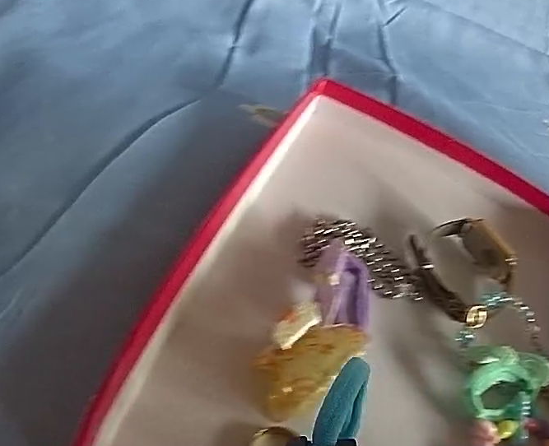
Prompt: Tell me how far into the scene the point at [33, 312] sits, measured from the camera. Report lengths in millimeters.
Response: 174

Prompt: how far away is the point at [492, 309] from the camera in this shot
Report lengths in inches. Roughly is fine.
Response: 10

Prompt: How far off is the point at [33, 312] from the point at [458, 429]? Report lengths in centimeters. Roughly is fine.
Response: 18

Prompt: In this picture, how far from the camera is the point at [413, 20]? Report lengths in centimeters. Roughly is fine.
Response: 48

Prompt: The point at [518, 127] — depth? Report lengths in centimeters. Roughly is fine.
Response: 42

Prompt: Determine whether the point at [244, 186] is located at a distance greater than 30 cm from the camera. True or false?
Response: False

